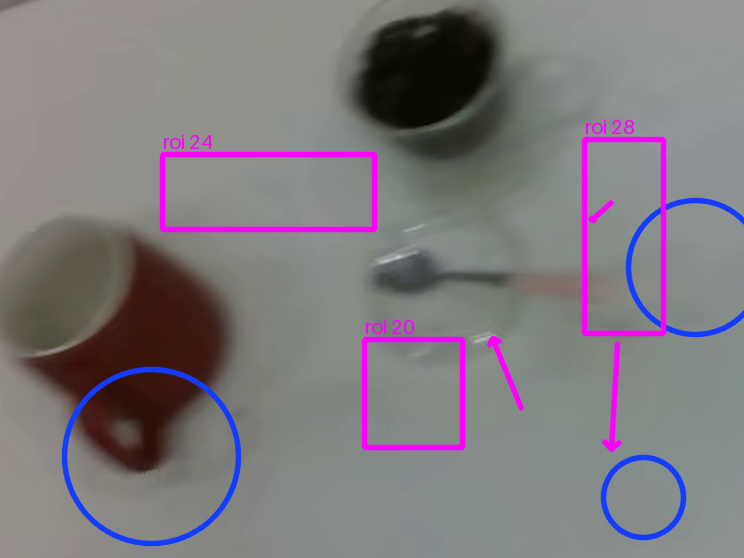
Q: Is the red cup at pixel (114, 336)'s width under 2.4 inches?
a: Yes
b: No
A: b
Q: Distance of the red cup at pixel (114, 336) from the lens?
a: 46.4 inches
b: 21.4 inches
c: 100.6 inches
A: b
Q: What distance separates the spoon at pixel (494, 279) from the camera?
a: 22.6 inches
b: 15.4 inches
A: a
